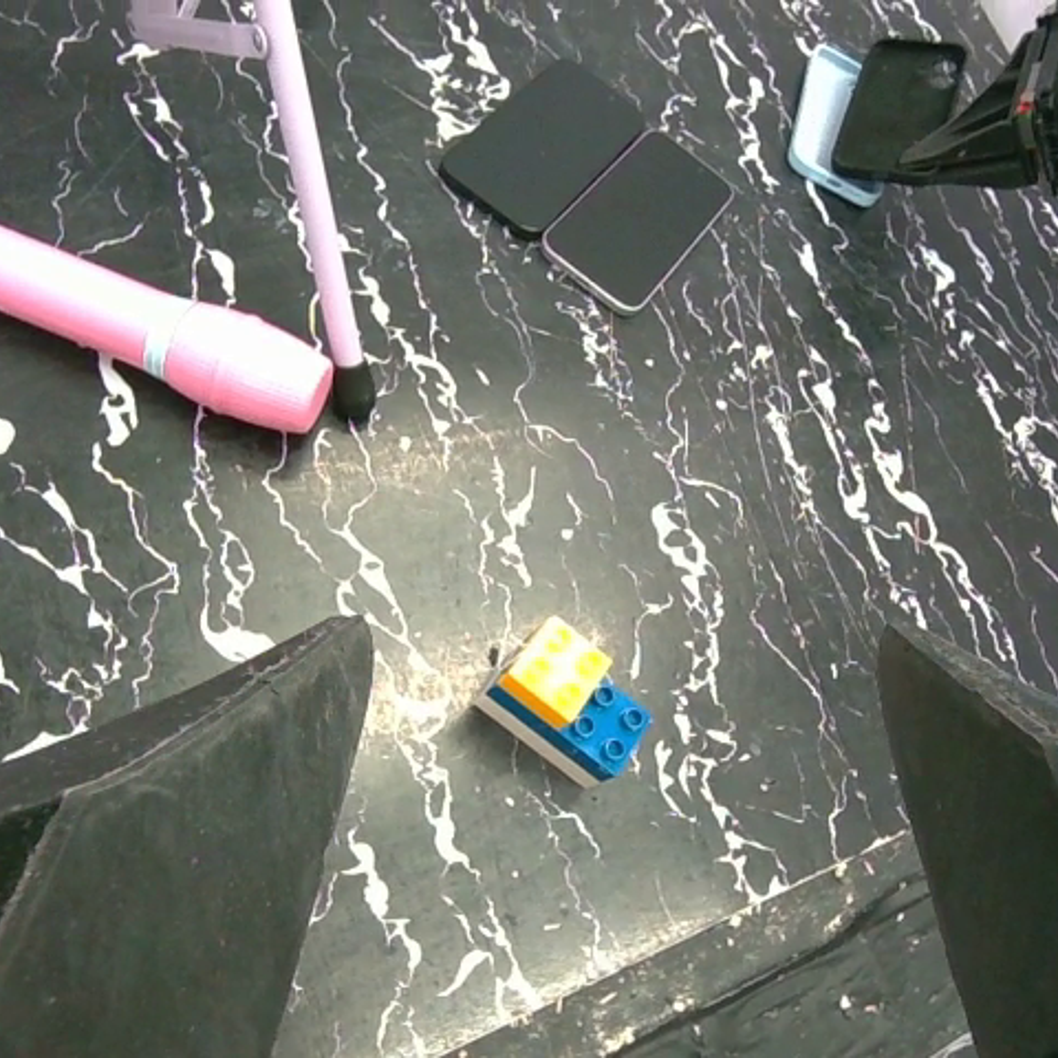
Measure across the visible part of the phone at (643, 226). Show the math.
Actual span ≈ 7.0 cm
Opposite edges: (594, 185), (682, 259)
Span in pixels = √((682 - 594)² + (259 - 185)²) = 115 px
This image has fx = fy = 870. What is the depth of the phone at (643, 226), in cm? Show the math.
Depth = focal length × actual span / span in pixels = 870 × 7.0 / 115 = 53.0 cm
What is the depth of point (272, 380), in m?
0.365
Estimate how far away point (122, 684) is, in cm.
33.2
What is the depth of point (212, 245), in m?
0.420
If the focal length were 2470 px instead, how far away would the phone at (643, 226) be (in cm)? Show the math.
Depth = focal length × actual span / span in pixels = 2470 × 7.0 / 115 = 150.3 cm
